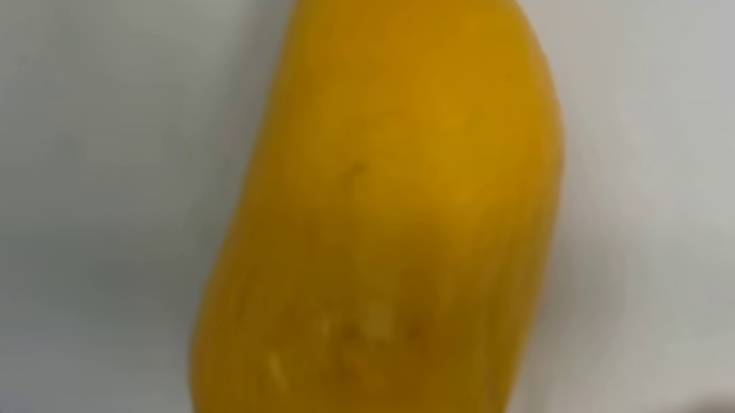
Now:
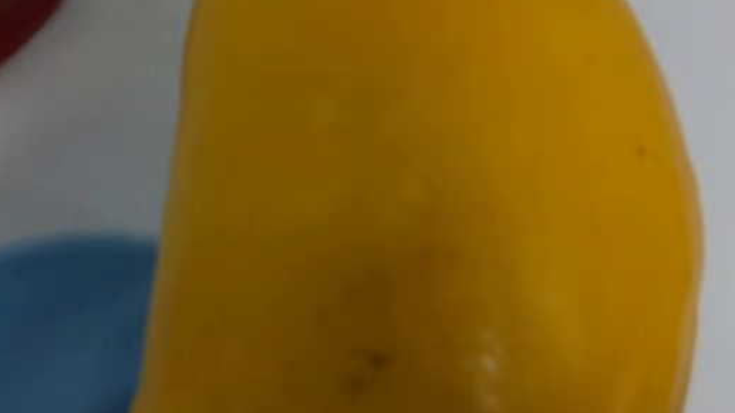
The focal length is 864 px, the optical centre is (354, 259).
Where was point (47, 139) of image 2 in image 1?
out of view
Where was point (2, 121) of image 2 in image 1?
out of view
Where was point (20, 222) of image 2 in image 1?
out of view
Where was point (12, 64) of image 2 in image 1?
out of view
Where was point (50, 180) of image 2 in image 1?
out of view
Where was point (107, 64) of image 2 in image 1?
out of view
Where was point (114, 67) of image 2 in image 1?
out of view
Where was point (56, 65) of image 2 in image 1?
out of view
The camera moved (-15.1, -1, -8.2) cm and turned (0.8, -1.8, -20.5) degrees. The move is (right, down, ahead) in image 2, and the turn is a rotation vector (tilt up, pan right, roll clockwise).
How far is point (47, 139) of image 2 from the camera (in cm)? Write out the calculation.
Same point in image 1: out of view, so can't triangulate
Estimated depth ~ 31.8 cm
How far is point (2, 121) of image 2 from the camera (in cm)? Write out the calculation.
Same point in image 1: out of view, so can't triangulate
Estimated depth ~ 32.1 cm
